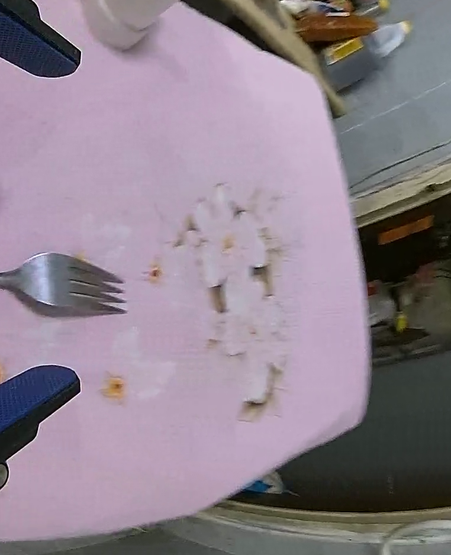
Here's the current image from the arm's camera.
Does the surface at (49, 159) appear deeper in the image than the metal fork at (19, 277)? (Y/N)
Y

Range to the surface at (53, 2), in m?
0.190 meters

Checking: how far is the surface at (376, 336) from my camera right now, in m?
1.617 meters

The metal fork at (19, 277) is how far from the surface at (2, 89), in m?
0.108 meters

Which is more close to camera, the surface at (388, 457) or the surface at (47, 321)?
the surface at (47, 321)

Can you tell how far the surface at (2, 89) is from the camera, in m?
0.151 meters

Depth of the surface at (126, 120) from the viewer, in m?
0.226 meters

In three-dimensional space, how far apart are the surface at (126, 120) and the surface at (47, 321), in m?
0.149 meters

